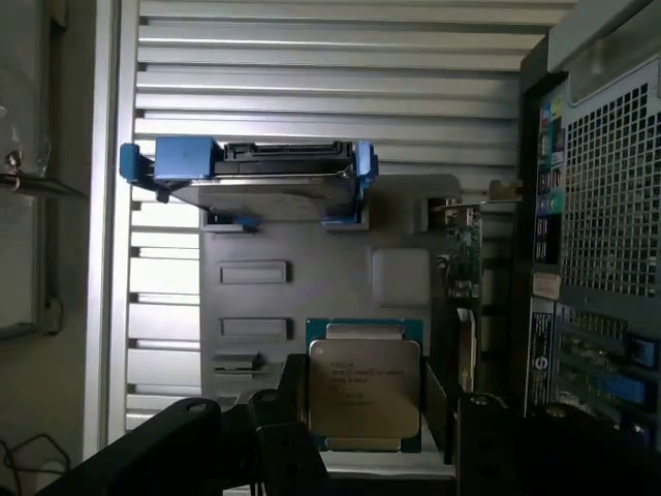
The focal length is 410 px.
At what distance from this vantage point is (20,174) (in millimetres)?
529

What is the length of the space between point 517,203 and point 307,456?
300 millimetres

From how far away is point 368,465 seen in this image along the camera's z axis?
329 millimetres

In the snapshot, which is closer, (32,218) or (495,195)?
(495,195)

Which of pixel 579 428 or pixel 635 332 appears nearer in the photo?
pixel 579 428

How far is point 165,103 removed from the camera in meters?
0.349

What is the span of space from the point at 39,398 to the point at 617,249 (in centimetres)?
145.4

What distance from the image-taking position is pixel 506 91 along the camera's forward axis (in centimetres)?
34.0

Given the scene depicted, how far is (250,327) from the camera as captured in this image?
0.327 meters

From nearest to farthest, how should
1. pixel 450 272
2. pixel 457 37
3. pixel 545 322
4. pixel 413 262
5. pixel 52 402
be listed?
pixel 413 262, pixel 450 272, pixel 545 322, pixel 457 37, pixel 52 402

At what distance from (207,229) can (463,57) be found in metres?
0.255

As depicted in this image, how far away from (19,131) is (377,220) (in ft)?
3.711

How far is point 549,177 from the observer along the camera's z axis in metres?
0.300

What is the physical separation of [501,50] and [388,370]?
31.6 centimetres

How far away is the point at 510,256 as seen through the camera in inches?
13.14

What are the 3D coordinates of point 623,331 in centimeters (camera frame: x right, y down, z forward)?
(16.0, 4.3, 21.9)

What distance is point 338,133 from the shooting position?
0.344m

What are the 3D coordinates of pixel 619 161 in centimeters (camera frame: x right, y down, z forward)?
(16.2, -5.1, 22.4)

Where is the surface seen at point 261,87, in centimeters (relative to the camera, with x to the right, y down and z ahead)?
(-5.8, -14.1, 34.6)

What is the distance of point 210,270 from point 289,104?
0.155 metres

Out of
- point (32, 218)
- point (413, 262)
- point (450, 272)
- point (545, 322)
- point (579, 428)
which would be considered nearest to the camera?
point (579, 428)

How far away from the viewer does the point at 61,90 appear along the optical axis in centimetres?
115.3

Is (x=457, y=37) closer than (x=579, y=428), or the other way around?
(x=579, y=428)
